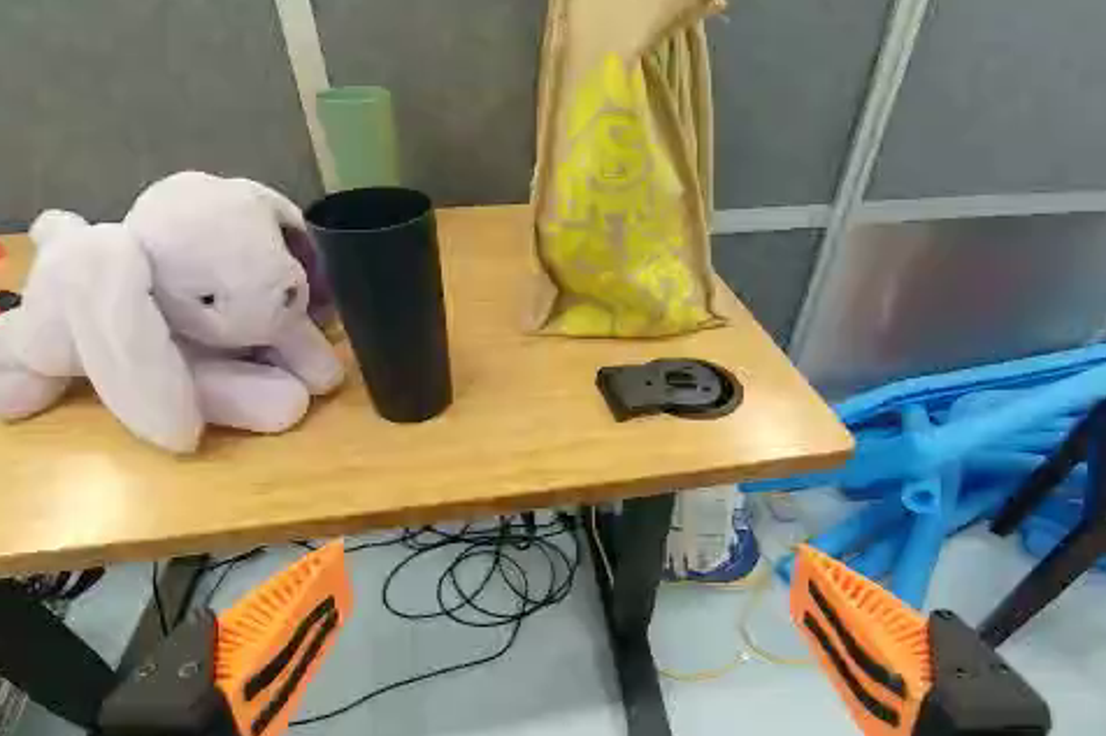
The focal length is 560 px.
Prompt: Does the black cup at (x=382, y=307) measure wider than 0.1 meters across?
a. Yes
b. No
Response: b

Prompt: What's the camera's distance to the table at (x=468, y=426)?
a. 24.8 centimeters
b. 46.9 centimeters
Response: b

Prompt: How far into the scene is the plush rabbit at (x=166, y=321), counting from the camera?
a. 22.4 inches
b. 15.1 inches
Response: b

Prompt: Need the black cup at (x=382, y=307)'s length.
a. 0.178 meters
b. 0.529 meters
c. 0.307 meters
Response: a

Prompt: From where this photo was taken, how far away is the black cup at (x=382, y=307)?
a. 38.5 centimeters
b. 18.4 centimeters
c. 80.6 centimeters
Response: a

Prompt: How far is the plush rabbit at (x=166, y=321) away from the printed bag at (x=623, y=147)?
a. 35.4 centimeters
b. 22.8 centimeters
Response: a

